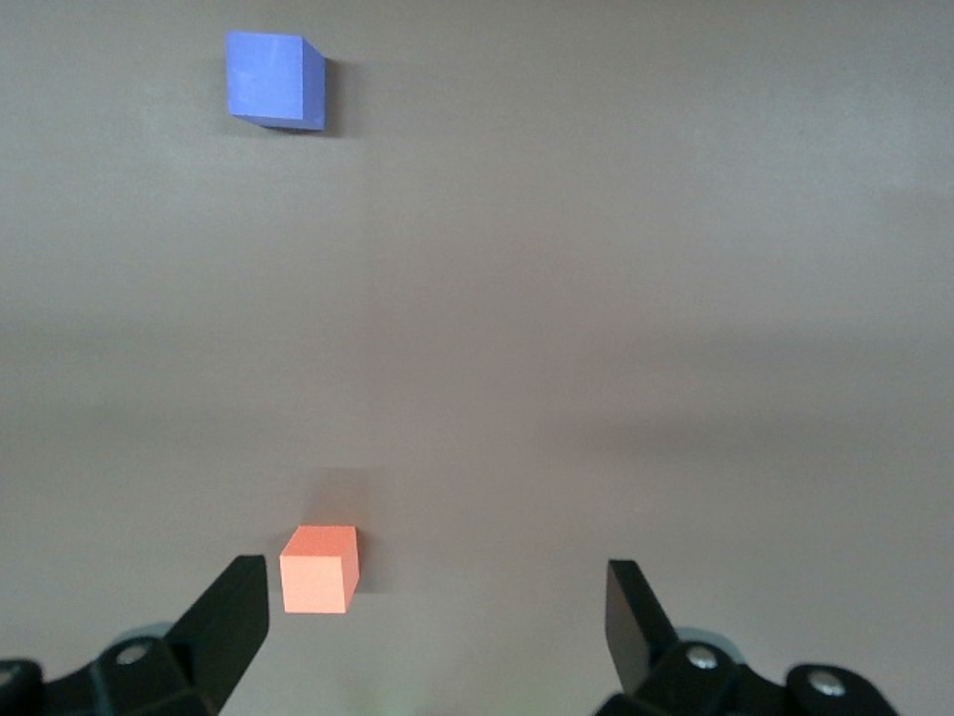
<question>With the gripper camera view in mind, would the orange block at pixel (319, 555) be wider than 130 millimetres? Answer yes or no.</question>
<answer>no</answer>
<question>what sideways direction should the blue block at pixel (273, 70) move in to be centred in the image horizontally?</question>
<answer>right</answer>
<question>Which way does the orange block at pixel (319, 555) have to go in the picture to reach the blue block at pixel (273, 70)? Up or down?</question>
<answer>up</answer>
<question>If the camera stays put, does the orange block at pixel (319, 555) need to go right or left to end up horizontally centred?</question>
<answer>right</answer>
